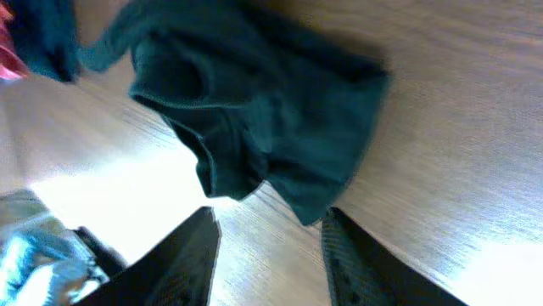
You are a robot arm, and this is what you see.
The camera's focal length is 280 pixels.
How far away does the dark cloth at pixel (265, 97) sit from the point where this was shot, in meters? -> Approximately 0.182 m.
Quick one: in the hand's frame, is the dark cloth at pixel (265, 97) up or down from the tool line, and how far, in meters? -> Up 0.028 m.
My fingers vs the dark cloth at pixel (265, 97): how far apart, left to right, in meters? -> Left 0.003 m.
